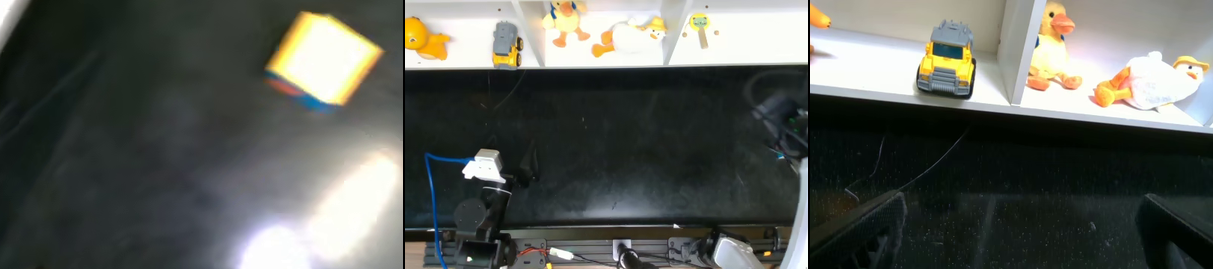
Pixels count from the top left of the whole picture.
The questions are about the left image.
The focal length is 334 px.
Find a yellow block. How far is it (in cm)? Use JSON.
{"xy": [324, 60], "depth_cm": 23.7}
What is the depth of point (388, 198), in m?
0.288
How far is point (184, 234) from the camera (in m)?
0.313
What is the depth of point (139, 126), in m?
0.310
